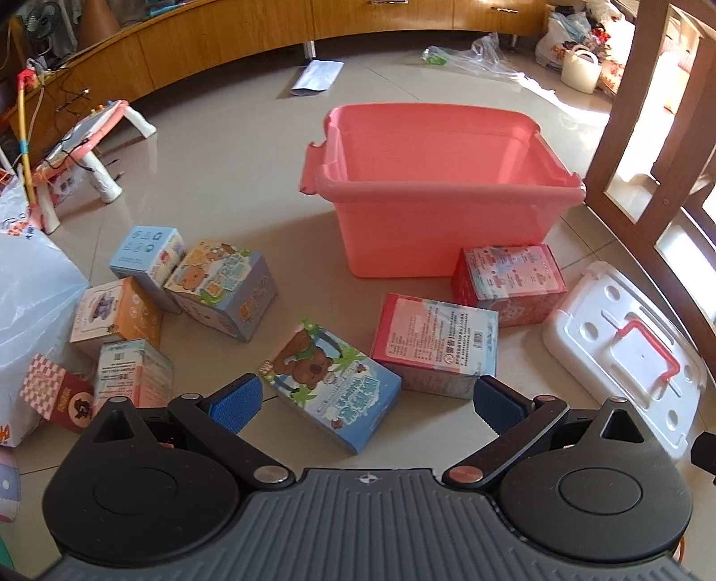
Quick check: how far is the spot at pixel column 257, row 148 from the spot at pixel column 407, row 174 in cm?
35.4 cm
the spot at pixel column 586, row 436 further from lens than the spot at pixel column 407, row 174
Answer yes or no.
No
Checking: how far is the spot at pixel column 121, row 254 from my camera right now in cm?
33.9 cm
Find the distance between the spot at pixel column 245, row 171 and the camera. [cm]
56.9 cm
Estimate the extra distance from the camera to the spot at pixel column 469, row 304 compared with the spot at pixel column 419, row 200. [cm]
6.2 cm
Estimate depth: the spot at pixel column 257, row 148. [cm]
61.6 cm
Q: distance between the spot at pixel column 245, row 171 and the spot at pixel column 121, row 254 in cm?
30.5 cm
